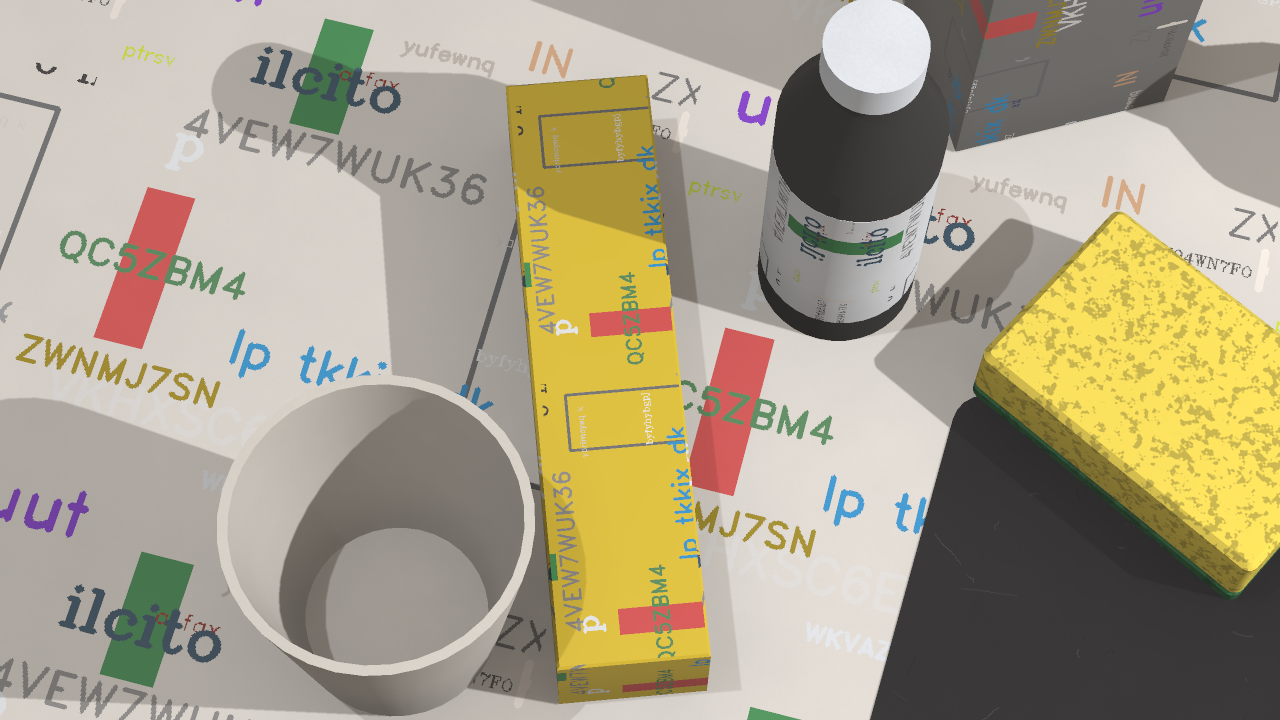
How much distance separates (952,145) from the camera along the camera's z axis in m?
0.950

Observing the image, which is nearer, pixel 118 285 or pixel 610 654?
pixel 610 654

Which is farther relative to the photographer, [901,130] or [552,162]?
[552,162]

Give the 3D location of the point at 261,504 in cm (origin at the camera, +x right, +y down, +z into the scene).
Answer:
(-10.9, 4.2, 82.8)

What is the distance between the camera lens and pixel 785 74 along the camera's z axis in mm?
959

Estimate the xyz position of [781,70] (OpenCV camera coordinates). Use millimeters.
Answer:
(47, -97, 959)

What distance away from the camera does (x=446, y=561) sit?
88.8 cm

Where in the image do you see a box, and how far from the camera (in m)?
(606, 392), 0.873 m

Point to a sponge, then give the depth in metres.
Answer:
(1152, 398), 0.882 metres

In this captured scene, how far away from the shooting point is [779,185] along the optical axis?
85.0 cm

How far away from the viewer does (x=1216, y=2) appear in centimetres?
97.1

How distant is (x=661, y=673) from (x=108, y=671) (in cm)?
17.1

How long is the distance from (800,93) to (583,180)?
104 mm

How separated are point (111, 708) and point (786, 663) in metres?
0.207

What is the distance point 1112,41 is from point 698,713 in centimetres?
24.8

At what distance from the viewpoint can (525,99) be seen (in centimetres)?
91.1

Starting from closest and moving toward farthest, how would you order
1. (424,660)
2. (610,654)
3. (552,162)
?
1. (424,660)
2. (610,654)
3. (552,162)

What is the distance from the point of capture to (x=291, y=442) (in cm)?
82.5

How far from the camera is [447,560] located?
889 mm
